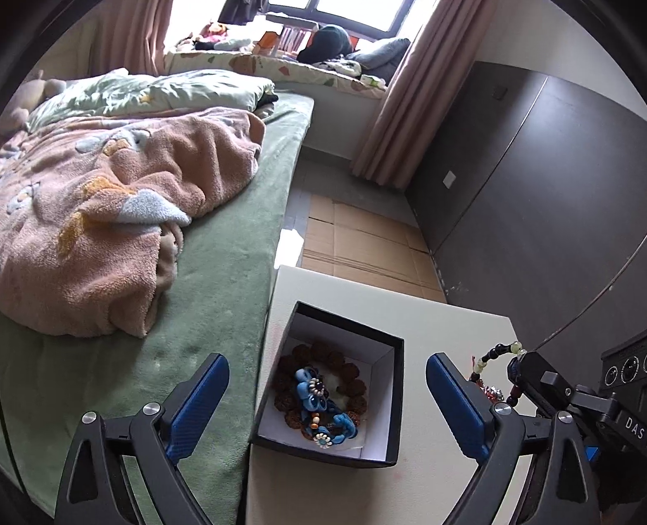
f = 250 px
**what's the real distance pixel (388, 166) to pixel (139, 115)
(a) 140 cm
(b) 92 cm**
(a) 140 cm

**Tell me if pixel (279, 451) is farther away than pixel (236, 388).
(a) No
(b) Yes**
(a) No

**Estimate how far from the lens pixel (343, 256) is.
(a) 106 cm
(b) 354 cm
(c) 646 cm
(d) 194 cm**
(a) 106 cm

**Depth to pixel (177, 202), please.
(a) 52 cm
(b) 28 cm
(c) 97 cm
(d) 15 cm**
(b) 28 cm

